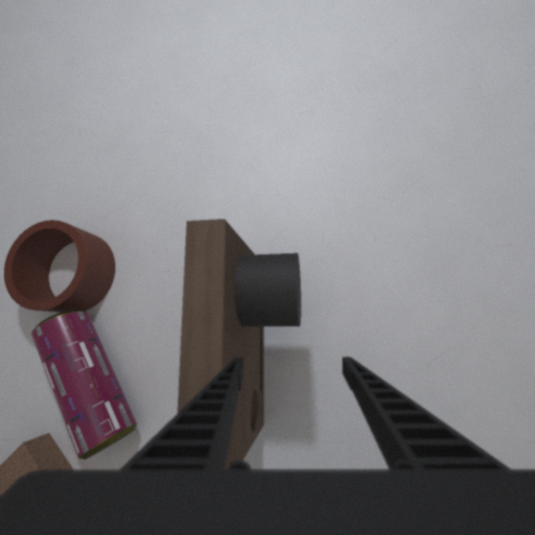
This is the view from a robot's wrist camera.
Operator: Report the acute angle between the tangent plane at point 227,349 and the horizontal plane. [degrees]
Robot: 90°
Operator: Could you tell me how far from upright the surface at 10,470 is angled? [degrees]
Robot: 90°
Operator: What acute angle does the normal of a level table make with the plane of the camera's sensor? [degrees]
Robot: 76°
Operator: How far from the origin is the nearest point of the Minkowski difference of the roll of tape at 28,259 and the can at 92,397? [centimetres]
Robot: 0.5 centimetres
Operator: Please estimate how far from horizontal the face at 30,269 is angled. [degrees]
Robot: 90°
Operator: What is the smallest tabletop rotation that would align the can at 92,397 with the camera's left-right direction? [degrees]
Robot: 59°
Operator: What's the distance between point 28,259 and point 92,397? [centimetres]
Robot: 17.2 centimetres
